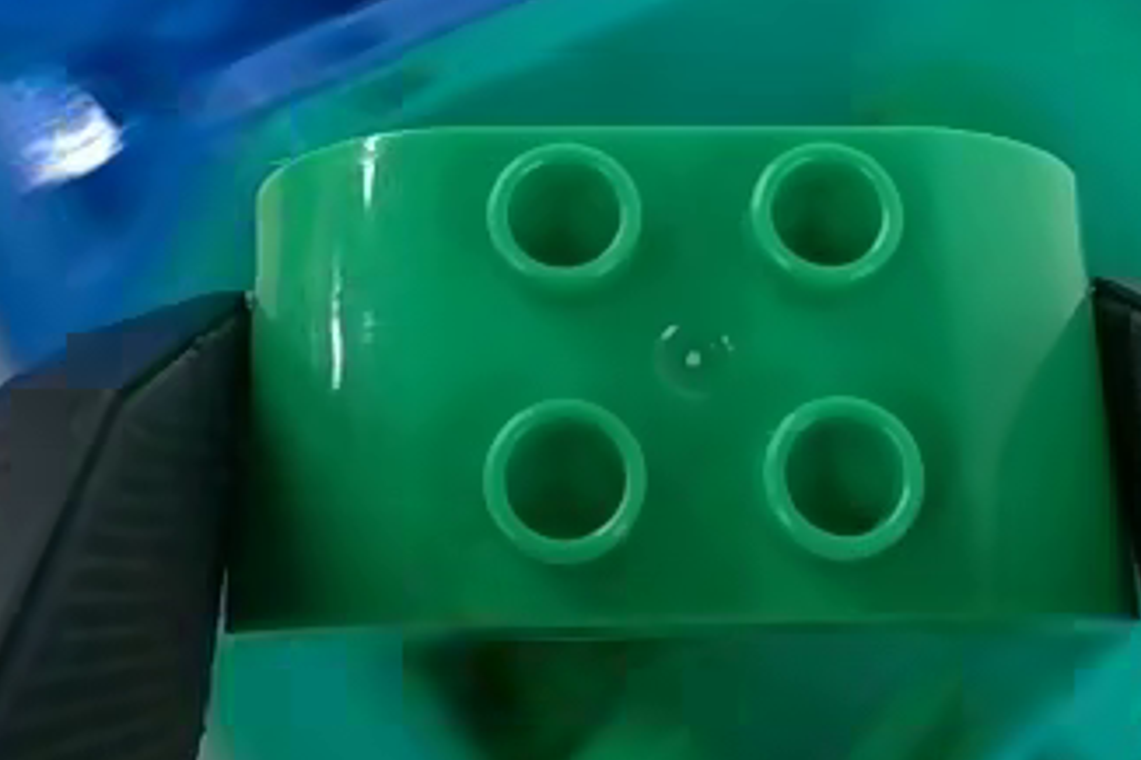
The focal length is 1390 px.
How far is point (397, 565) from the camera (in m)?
0.083
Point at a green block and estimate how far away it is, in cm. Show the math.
Location: (621, 376)
Edges: (257, 380), (1097, 380)
Size in pixels = 1097 − 257 = 840 px
Actual size ≈ 5.5 cm
Depth = focal length × actual size ÷ size in pixels = 1390 × 5.5 ÷ 840 = 9.1 cm
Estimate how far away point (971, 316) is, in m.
0.088
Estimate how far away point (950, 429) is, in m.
0.085
